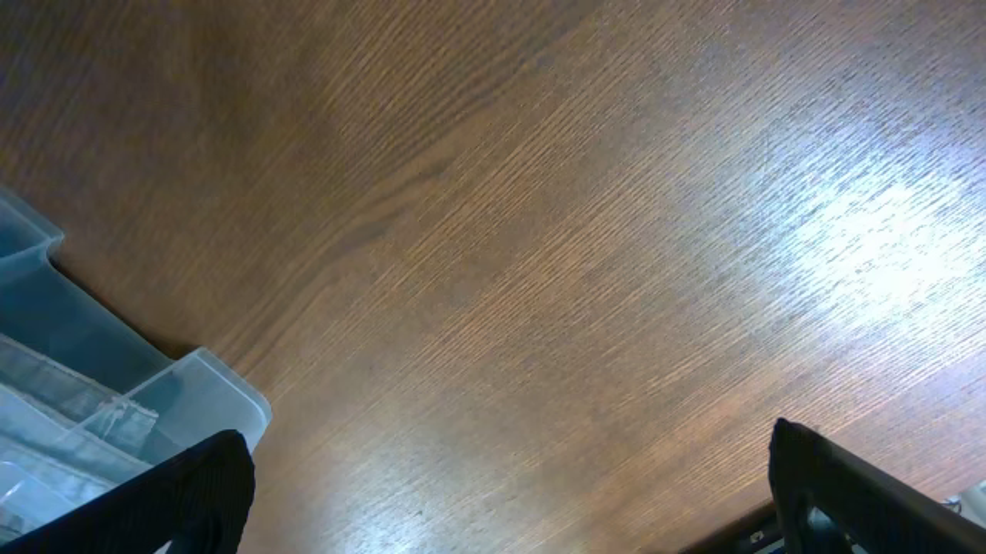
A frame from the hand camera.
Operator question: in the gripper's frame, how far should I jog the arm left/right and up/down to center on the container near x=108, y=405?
Left: 20.9 cm; down: 10.6 cm
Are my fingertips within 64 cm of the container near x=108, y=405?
Yes
